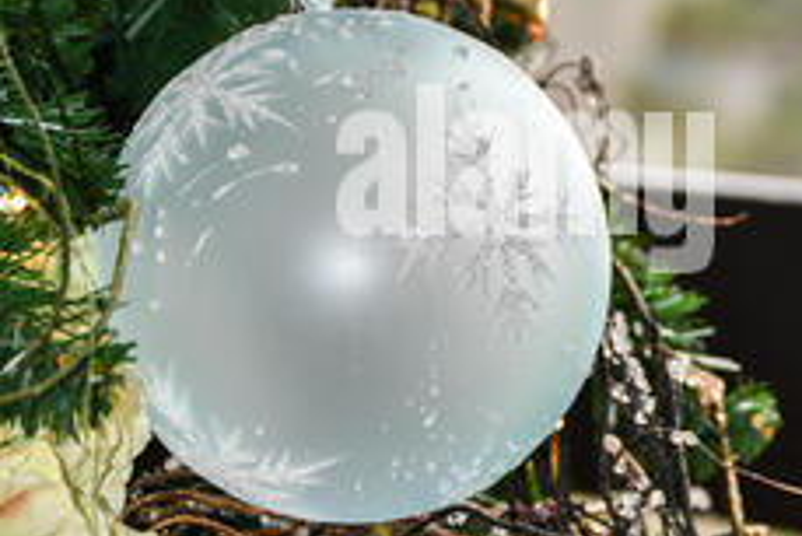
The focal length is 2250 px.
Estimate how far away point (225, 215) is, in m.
0.417
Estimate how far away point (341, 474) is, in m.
0.425
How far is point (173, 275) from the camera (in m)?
0.420
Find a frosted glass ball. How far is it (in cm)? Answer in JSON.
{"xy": [358, 264], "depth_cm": 41.2}
